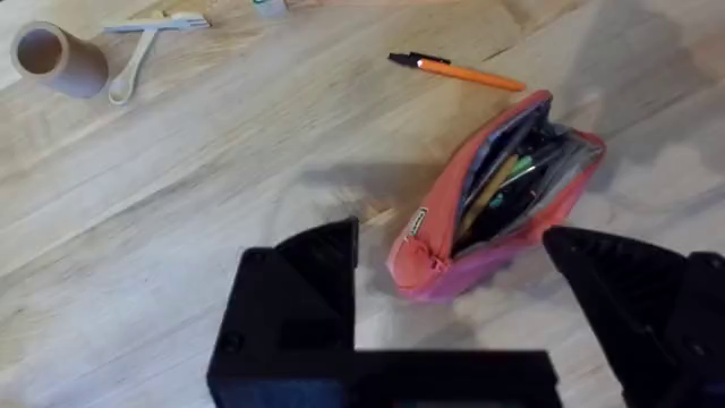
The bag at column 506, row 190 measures 10.1 centimetres across.
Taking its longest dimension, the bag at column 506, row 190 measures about 22.1 centimetres.
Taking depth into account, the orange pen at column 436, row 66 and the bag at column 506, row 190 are 14.9 centimetres apart.
